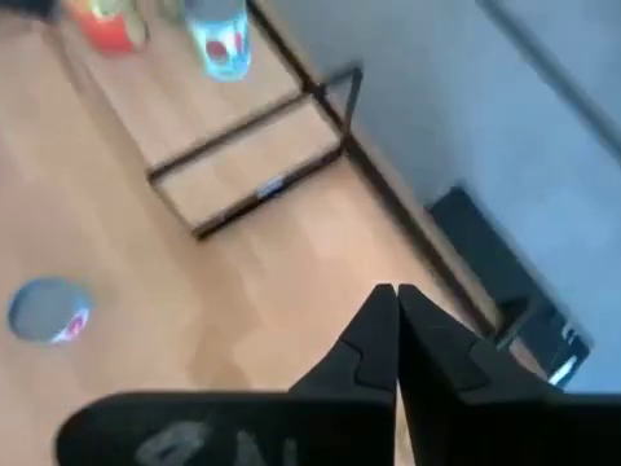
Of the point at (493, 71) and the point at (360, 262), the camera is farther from the point at (493, 71).
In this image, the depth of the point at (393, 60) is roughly 62 inches.
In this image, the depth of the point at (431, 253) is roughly 19 inches.
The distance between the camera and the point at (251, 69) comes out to 20 inches.
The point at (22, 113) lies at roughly 21 inches from the camera.
